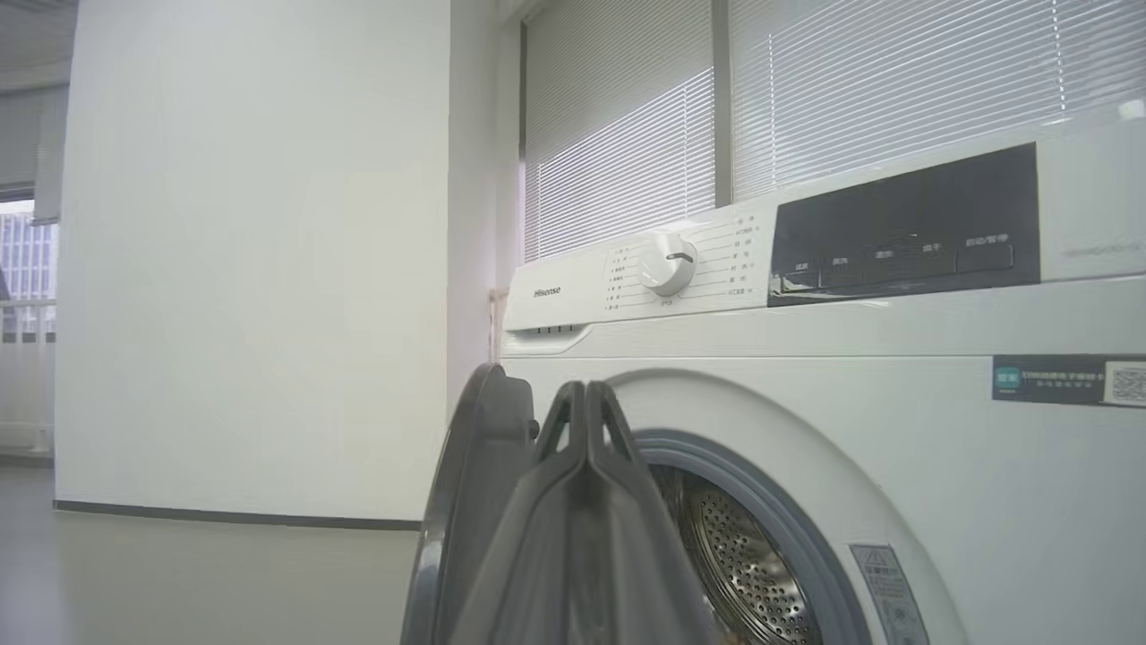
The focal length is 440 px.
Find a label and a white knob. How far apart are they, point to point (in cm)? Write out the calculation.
Label: pixel (1040, 386), depth ≈ 21.9 cm
White knob: pixel (666, 267), depth ≈ 44.9 cm
Difference in the image plane ≈ 18.4 cm
Depth difference = 44.9 - 21.9 = 23.0 cm
Distance = sqrt(difference in the image plane^2 + depth difference^2) = sqrt(18.4^2 + 23.0^2) = 29.5 cm
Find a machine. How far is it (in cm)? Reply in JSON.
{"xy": [861, 339], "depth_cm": 29.5}
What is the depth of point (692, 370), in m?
0.378
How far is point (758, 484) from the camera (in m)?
0.352
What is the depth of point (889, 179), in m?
0.307
